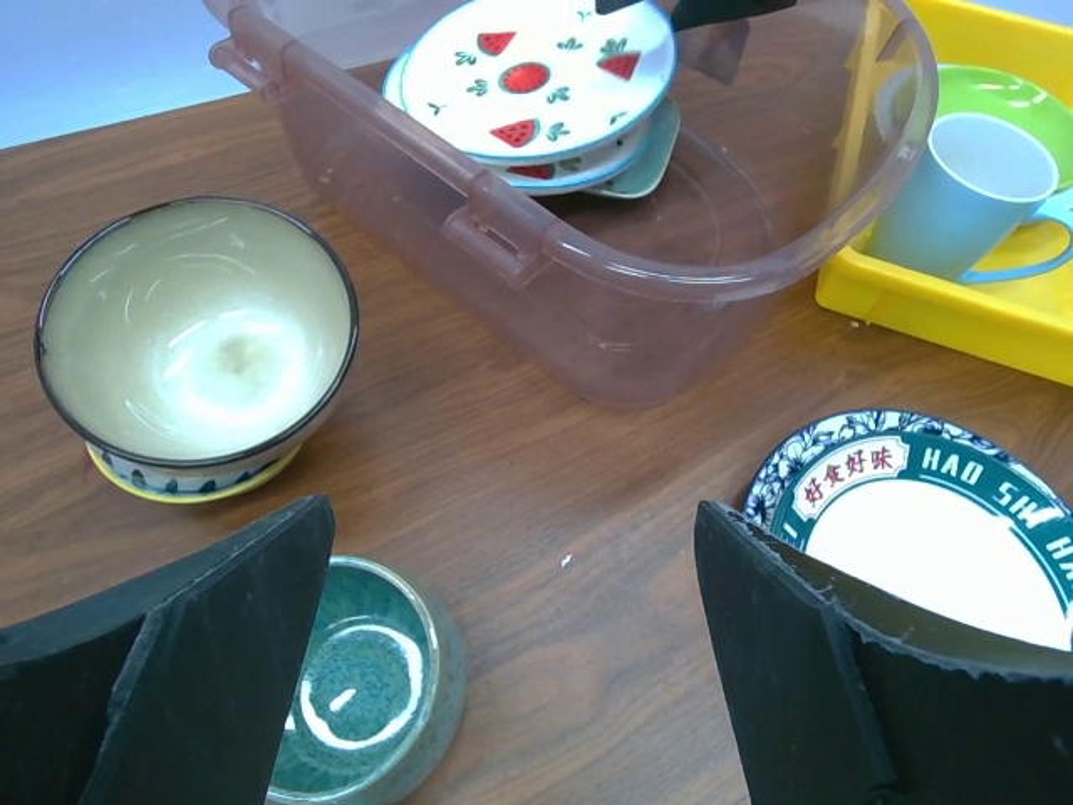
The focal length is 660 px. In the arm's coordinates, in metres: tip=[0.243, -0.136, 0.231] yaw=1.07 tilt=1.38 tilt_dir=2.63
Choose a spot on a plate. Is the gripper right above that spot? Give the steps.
Plate: pixel (520, 83)
Where the gripper would land: (507, 674)
Error right in the image ≈ -0.001 m
Error up in the image ≈ 0.394 m
Image right, in the arm's axes = (cos(yaw), sin(yaw)) = (cos(1.07), sin(1.07)) = (0.480, 0.877)
Image up, in the arm's axes = (-sin(yaw), cos(yaw)) = (-0.877, 0.480)
Move = error right × image right + error up × image up = -0.001 × (0.480, 0.877) + 0.394 × (-0.877, 0.480) = (-0.346, 0.188) m
Target = tip + move = (0.243, -0.136) + (-0.346, 0.188) = (-0.103, 0.052) m
Distance to move = √((-0.346)² + 0.188²) = 0.394 m
Lined up (within 0.02 m)? 0.394 ≥ 0.02, so no
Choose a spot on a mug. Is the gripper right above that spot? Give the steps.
Mug: pixel (984, 176)
Where the gripper would land: (507, 674)
Error right in the image ≈ 0.299 m
Error up in the image ≈ 0.285 m
Image right, in the arm's axes = (cos(yaw), sin(yaw)) = (cos(1.07), sin(1.07)) = (0.480, 0.877)
Image up, in the arm's axes = (-sin(yaw), cos(yaw)) = (-0.877, 0.480)
Move = error right × image right + error up × image up = 0.299 × (0.480, 0.877) + 0.285 × (-0.877, 0.480) = (-0.106, 0.399) m
Target = tip + move = (0.243, -0.136) + (-0.106, 0.399) = (0.137, 0.263) m
Distance to move = √((-0.106)² + 0.399²) = 0.413 m
Lined up (within 0.02 m)? 0.413 ≥ 0.02, so no
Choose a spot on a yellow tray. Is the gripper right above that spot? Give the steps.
Yellow tray: pixel (1015, 326)
Where the gripper would land: (507, 674)
Error right in the image ≈ 0.317 m
Error up in the image ≈ 0.200 m
Image right, in the arm's axes = (cos(yaw), sin(yaw)) = (cos(1.07), sin(1.07)) = (0.480, 0.877)
Image up, in the arm's axes = (-sin(yaw), cos(yaw)) = (-0.877, 0.480)
Move = error right × image right + error up × image up = 0.317 × (0.480, 0.877) + 0.200 × (-0.877, 0.480) = (-0.023, 0.374) m
Target = tip + move = (0.243, -0.136) + (-0.023, 0.374) = (0.220, 0.238) m
Distance to move = √((-0.023)² + 0.374²) = 0.375 m
Lined up (within 0.02 m)? 0.375 ≥ 0.02, so no
